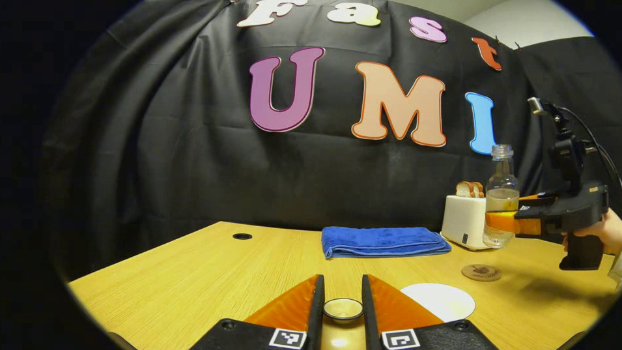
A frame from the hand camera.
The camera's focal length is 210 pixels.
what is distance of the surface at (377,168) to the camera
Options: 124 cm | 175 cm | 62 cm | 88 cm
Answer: 62 cm
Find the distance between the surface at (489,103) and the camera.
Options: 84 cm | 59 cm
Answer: 59 cm
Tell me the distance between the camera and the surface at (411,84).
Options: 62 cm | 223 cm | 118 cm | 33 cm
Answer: 62 cm
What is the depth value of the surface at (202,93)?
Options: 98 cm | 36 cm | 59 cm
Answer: 59 cm
